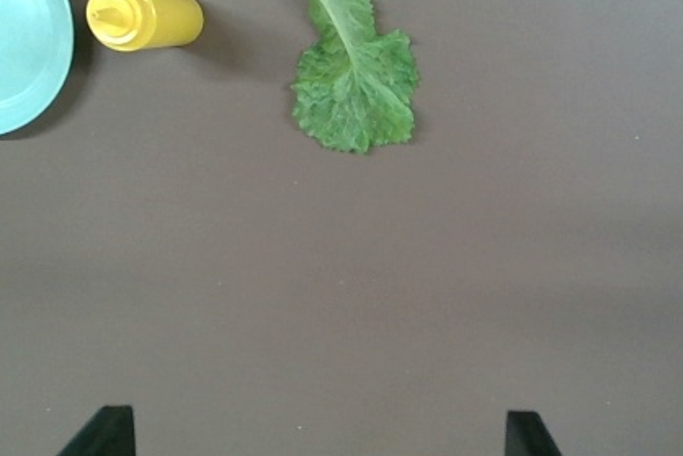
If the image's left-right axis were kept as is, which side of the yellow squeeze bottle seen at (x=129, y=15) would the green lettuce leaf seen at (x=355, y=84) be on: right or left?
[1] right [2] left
1
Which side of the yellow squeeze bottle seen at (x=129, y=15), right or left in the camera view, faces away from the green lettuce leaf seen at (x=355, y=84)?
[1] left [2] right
1
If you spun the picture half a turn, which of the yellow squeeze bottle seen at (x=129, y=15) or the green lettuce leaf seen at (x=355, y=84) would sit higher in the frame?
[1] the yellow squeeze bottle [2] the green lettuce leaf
2
